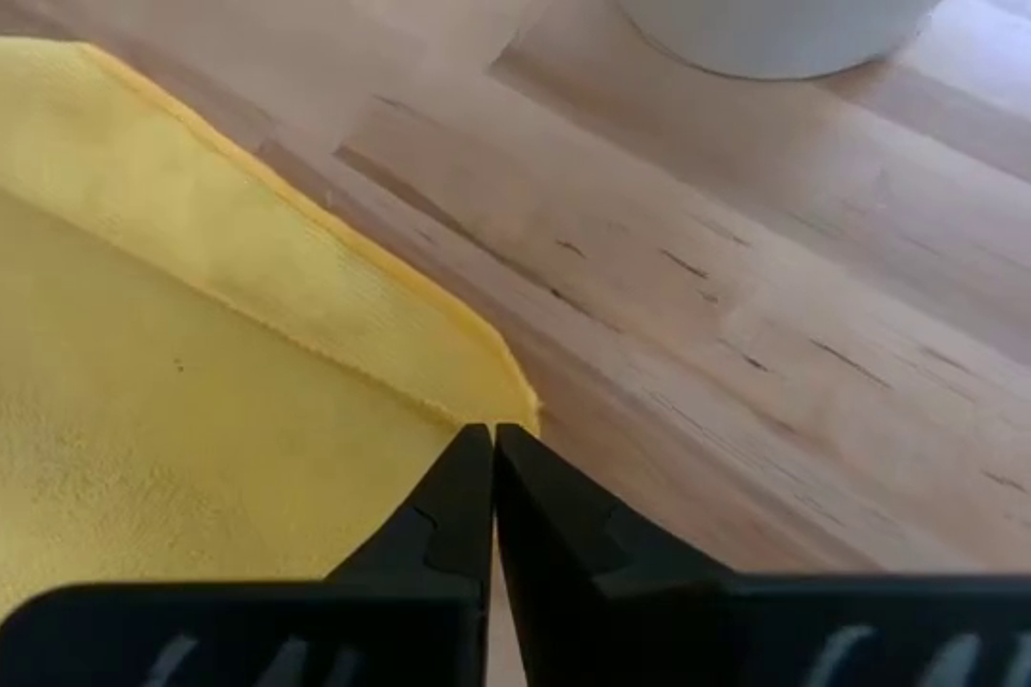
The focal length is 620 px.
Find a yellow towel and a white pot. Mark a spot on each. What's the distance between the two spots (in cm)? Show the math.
Yellow towel: at (149, 384), depth ≈ 17.0 cm
White pot: at (760, 39), depth ≈ 17.4 cm
Gap across the image ≈ 19.7 cm
Depth gap = 17.4 − 17.0 = 0.4 cm
Total distance = √(gap across the image² + depth gap²) = √(19.7² + 0.4²) = 19.7 cm
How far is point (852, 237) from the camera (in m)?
0.157
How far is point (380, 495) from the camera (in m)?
0.154
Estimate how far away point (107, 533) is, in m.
0.161
